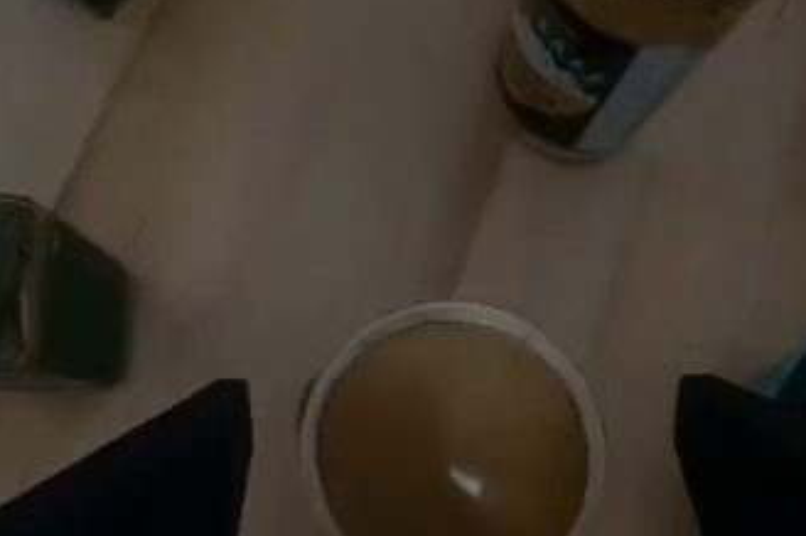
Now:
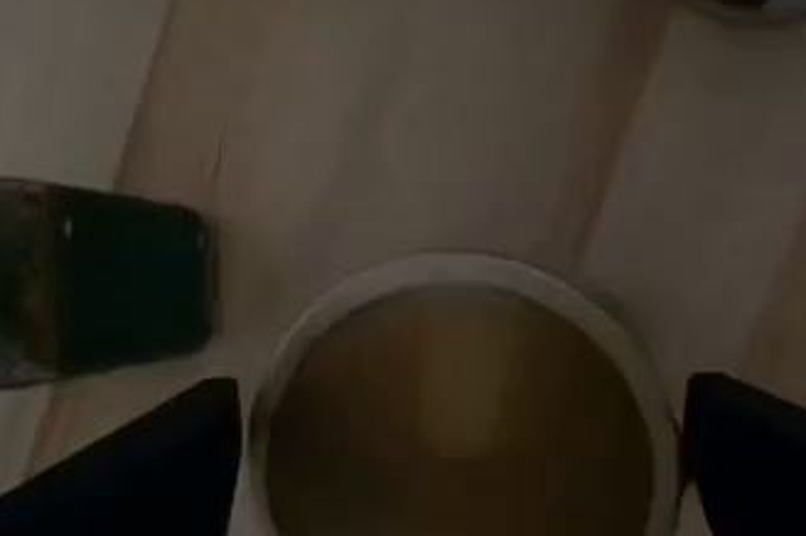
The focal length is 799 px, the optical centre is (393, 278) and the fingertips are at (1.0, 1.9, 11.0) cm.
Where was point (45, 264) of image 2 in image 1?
[41, 271]
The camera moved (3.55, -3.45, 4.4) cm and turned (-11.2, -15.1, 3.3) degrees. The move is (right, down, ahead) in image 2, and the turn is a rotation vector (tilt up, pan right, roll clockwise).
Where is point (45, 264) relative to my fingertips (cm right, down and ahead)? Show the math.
Same point in image 1: (41, 271)
Lens distortion: small
Without the rotation = (41, 271) rotated by (11.2, 15.1, -3.3) degrees = (263, 132)
Disparity in x = 263 − 45 = 218 px
Pixels from centre = 263 − 393 = -130 px
Depth = (focal length × move right − pixels from centre × move ahead) ÷ disparity = (799 × 3.55 − (-130) × 4.4) ÷ 218 = (2836.45 − (-572)) ÷ 218 = 3408.45 ÷ 218 = 15.6 cm
Right of the camera = (x − centre x) × depth ÷ focal length = (45 − 393) × 15.6 ÷ 799 = -6.8 cm
Down from the camera = (y − centre y) × depth ÷ focal length = (264 − 278) × 15.6 ÷ 799 = -0.3 cm
Offset = (right, down, depth) − fingertips = (-6.8, -0.3, 15.6) − (1.0, 1.9, 11.0) = (-7.8, -2.2, 4.6) cm
Is that point where the fingertips would close? no
